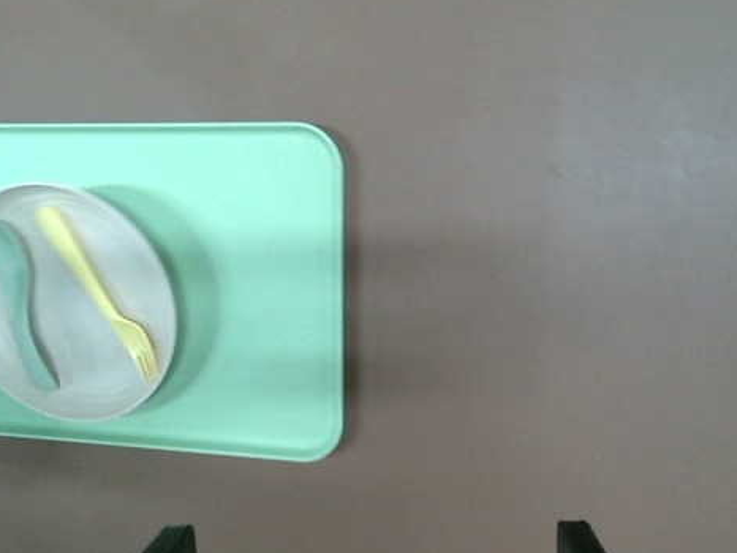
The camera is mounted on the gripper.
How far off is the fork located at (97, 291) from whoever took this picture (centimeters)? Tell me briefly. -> Looks like 51.6 cm.
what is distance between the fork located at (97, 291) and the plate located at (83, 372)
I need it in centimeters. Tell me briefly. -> Estimated: 7.6 cm.
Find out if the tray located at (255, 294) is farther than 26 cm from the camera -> yes
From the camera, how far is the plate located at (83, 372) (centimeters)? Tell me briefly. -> It's 53.7 cm away.
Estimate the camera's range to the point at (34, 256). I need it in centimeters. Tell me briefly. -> Roughly 53.0 cm from the viewpoint.
